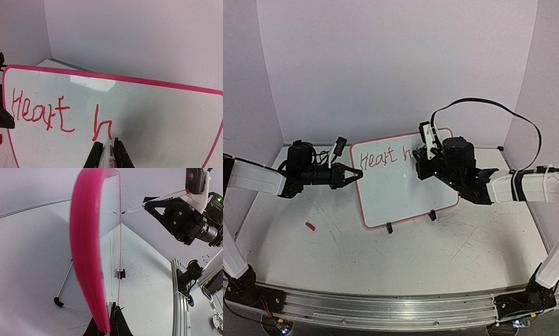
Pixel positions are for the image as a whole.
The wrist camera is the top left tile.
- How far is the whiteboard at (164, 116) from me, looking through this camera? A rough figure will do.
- 13 cm
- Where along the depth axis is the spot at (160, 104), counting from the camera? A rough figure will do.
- 13 cm
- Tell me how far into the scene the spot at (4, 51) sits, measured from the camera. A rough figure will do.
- 44 cm
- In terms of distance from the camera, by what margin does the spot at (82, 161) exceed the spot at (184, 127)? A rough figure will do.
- 2 cm
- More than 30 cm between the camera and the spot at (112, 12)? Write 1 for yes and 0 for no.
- 1
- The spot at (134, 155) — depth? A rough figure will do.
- 14 cm
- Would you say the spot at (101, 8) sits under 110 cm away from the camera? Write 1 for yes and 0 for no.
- 1
